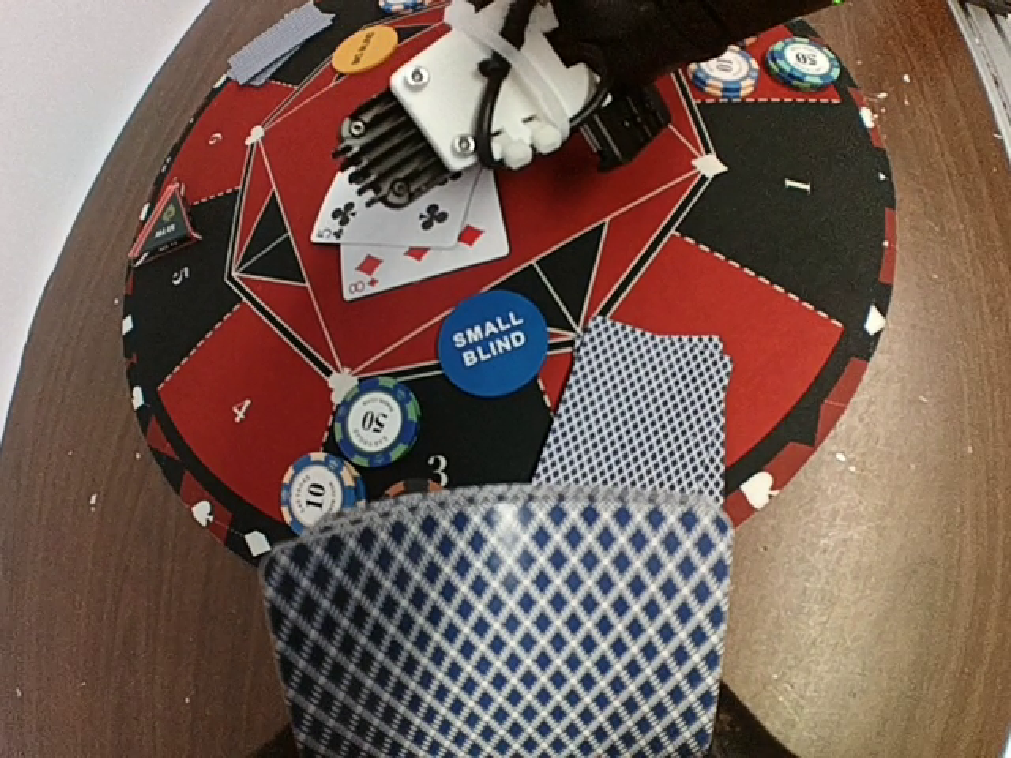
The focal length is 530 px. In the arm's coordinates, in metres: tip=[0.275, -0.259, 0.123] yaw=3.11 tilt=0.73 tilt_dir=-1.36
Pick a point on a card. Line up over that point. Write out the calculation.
Card: pixel (373, 269)
Where the gripper would land: (525, 670)
Offset right in the image ≈ -0.098 m
Offset up in the image ≈ 0.154 m
Image right, in the arm's axes = (cos(yaw), sin(yaw)) = (cos(3.11), sin(3.11)) = (-1.000, 0.032)
Image up, in the arm's axes = (-sin(yaw), cos(yaw)) = (-0.032, -1.000)
Move = offset right × image right + offset up × image up = -0.098 × (-1.000, 0.032) + 0.154 × (-0.032, -1.000) = (0.093, -0.157) m
New position = tip + move = (0.275, -0.259) + (0.093, -0.157) = (0.368, -0.416) m
Length of the move = √(0.093² + (-0.157)²) = 0.182 m
Lined up before moving (within 0.02 m)? 0.182 ≥ 0.02, so no
